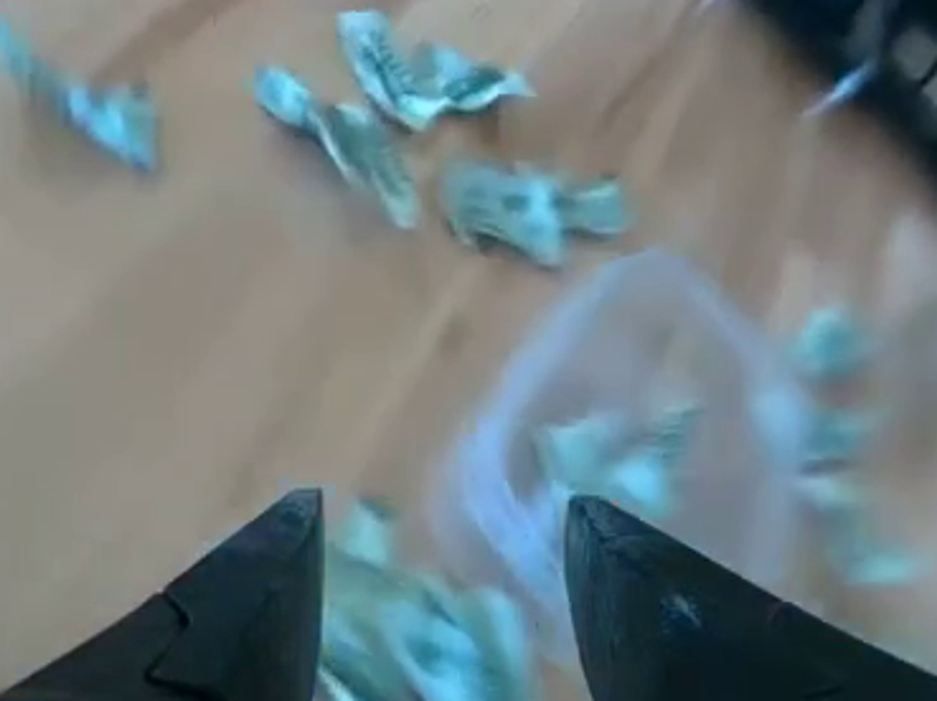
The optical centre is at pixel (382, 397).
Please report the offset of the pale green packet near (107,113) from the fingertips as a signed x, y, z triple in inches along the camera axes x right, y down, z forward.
[-3.8, -4.2, 5.8]
